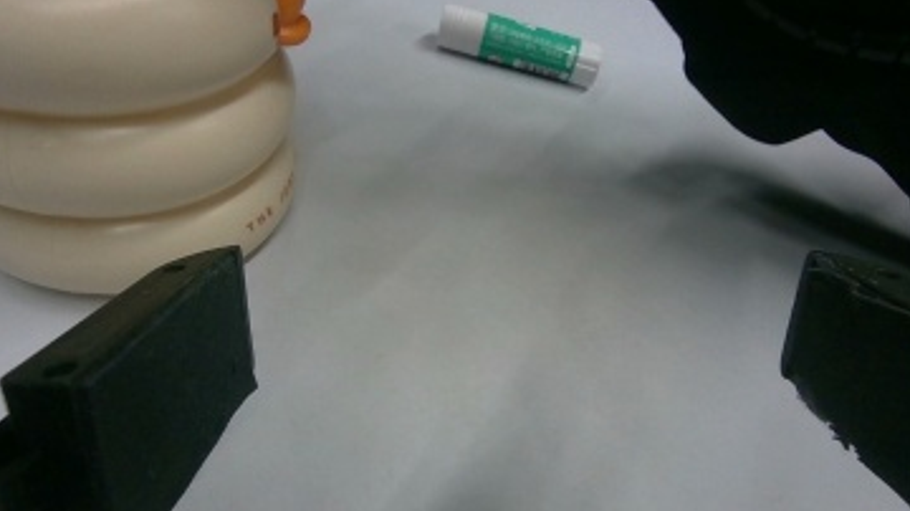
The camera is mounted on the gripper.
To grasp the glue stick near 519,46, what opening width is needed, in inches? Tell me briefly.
Width-wise, the glue stick near 519,46 comes in at 1 inch.

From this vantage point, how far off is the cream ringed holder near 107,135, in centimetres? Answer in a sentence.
From the lens, the cream ringed holder near 107,135 is about 13 centimetres away.

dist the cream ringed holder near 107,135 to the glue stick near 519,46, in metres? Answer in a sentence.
The actual distance between the cream ringed holder near 107,135 and the glue stick near 519,46 is close to 0.24 metres.

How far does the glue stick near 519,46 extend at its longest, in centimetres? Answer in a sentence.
The true length of the glue stick near 519,46, not its pixel size, is 9 centimetres.

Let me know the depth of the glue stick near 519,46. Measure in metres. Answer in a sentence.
The z-distance from the camera to the glue stick near 519,46 is 0.32 metres.

